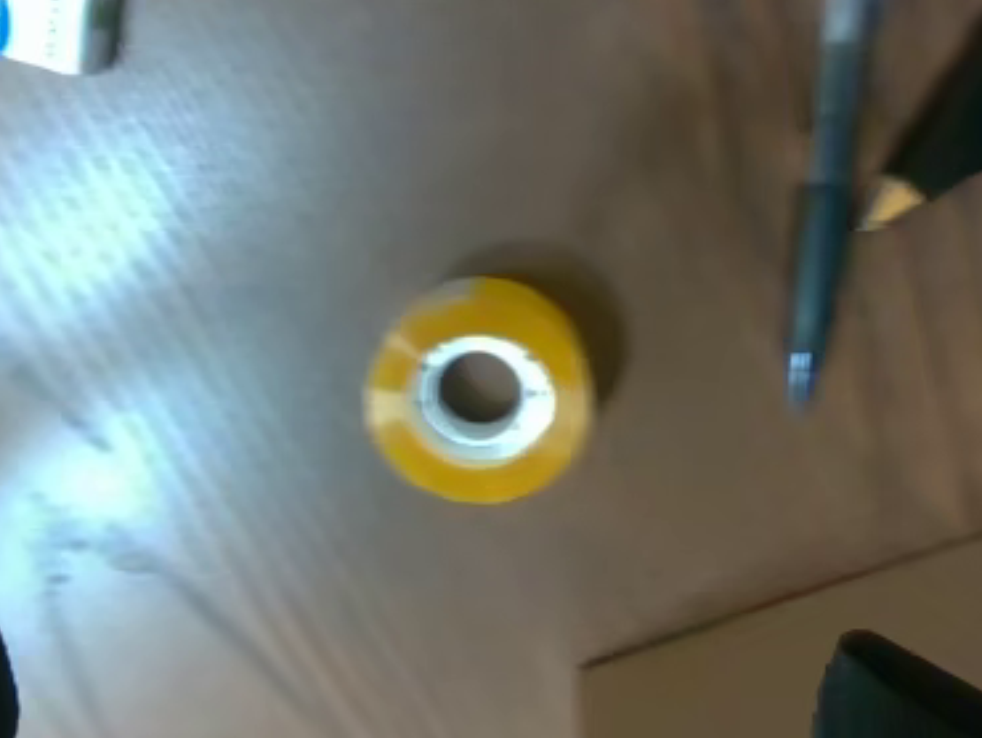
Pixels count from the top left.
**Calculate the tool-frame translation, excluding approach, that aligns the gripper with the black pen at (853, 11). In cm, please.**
right: 9.7 cm and up: 6.0 cm

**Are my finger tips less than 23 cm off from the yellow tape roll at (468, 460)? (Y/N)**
Y

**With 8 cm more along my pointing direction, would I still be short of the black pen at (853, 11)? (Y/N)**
Y

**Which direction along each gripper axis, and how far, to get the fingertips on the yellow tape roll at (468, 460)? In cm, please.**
right: 1.6 cm, down: 4.6 cm and forward: 11.8 cm

